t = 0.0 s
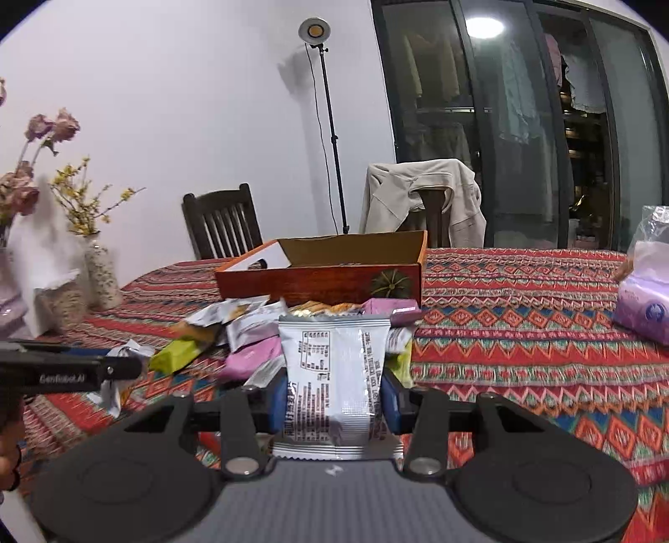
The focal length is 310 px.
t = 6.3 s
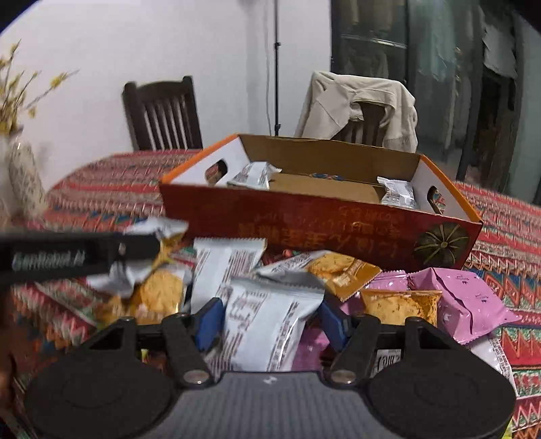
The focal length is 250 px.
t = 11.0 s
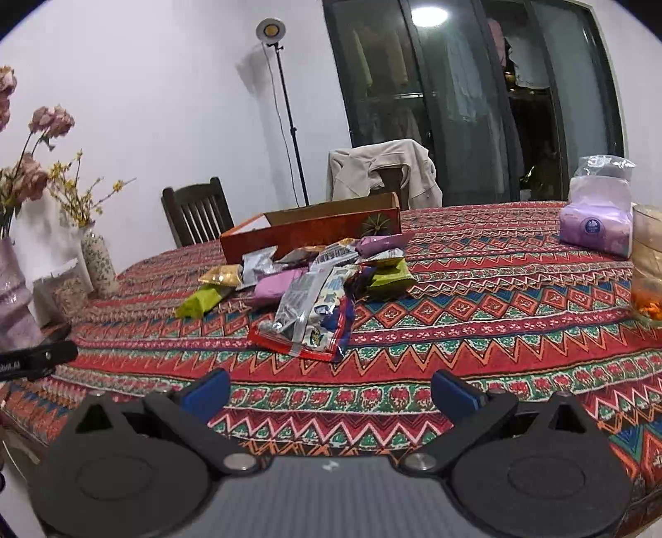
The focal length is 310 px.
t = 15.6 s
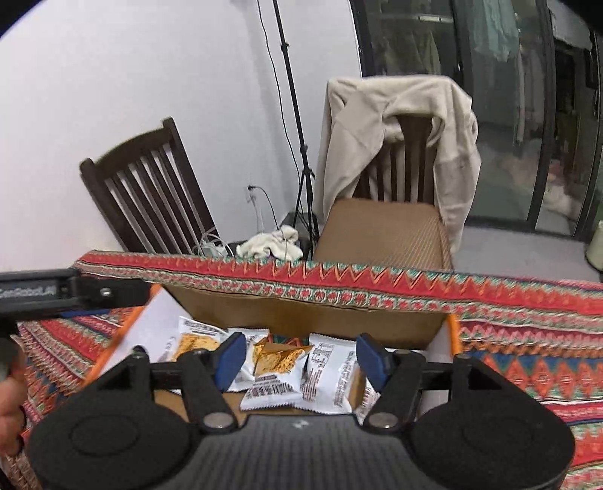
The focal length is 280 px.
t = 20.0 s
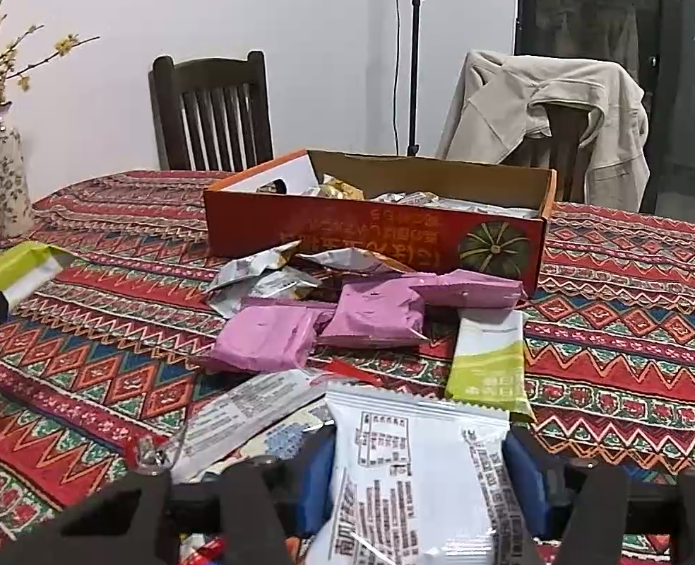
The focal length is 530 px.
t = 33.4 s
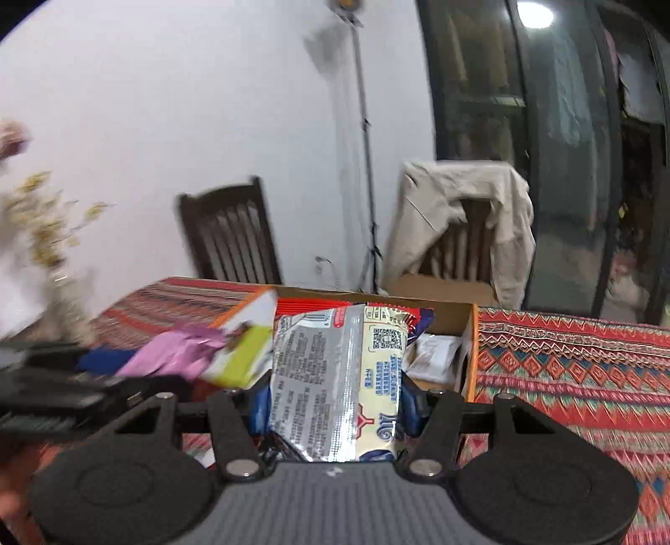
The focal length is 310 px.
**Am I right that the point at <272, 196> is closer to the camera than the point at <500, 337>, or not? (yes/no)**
no

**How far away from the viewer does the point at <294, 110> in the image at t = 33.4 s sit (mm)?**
Roughly 1307 mm.

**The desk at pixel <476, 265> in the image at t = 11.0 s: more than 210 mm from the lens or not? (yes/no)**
yes

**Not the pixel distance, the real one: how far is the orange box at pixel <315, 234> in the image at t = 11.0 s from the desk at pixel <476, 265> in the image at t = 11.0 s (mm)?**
Just about 263 mm.

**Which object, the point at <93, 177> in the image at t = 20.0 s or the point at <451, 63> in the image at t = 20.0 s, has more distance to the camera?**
The point at <451, 63> in the image at t = 20.0 s is more distant.

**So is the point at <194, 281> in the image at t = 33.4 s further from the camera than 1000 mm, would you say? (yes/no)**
no

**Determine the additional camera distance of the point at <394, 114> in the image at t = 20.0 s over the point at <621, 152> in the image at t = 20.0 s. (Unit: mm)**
Looks like 888 mm.

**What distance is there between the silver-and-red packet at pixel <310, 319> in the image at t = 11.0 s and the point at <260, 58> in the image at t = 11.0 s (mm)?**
Looks like 2265 mm.

